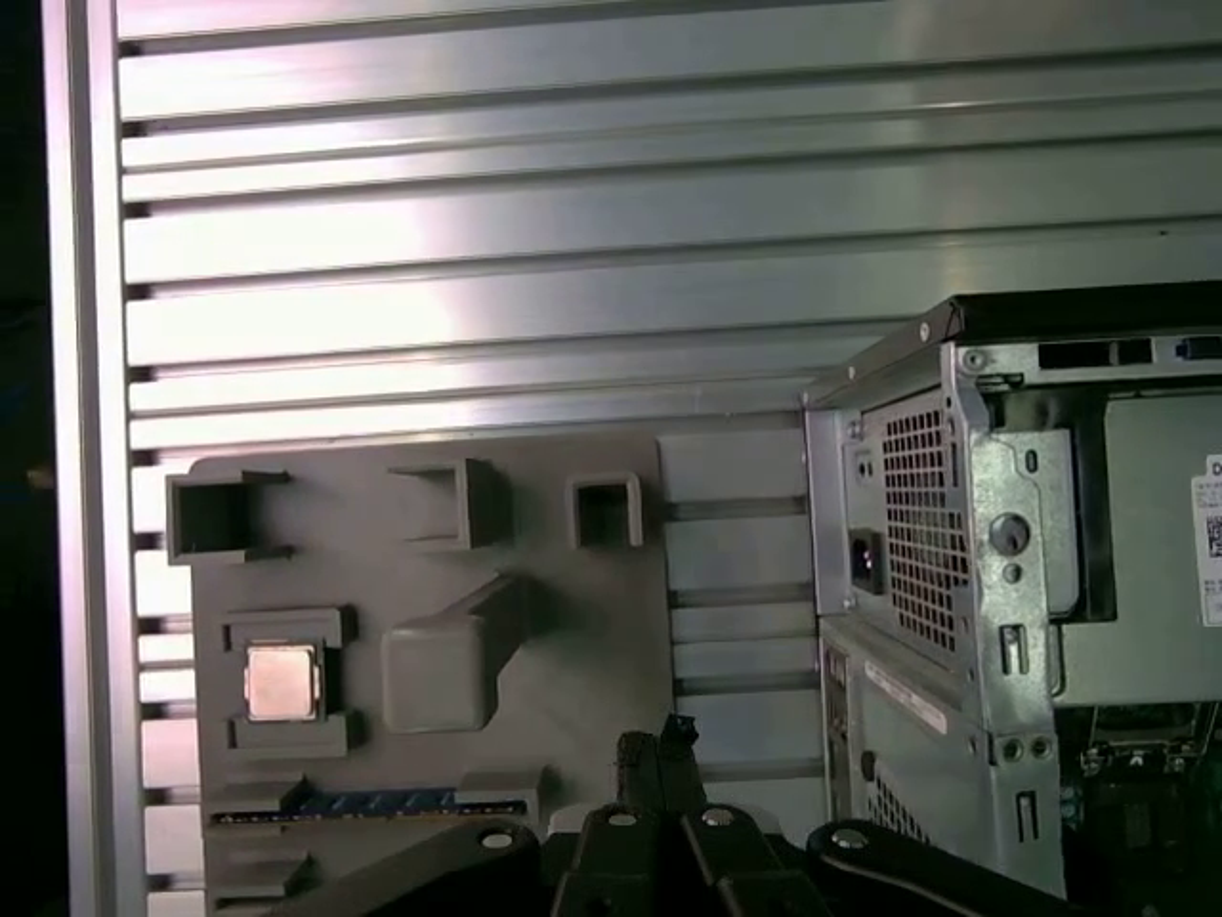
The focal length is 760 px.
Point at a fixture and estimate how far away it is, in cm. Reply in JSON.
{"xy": [575, 633], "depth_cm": 34.4}
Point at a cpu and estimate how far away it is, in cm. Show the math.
Pixel: (283, 681)
Opposite edges: (283, 642), (283, 721)
Apparent span = 721 - 642 = 79 px
True span ~ 3.5 cm
Depth = focal length * true span / apparent span = 760 * 3.5 / 79 = 33.7 cm
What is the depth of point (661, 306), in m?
0.35
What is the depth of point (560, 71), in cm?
35.8
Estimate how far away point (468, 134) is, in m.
0.36
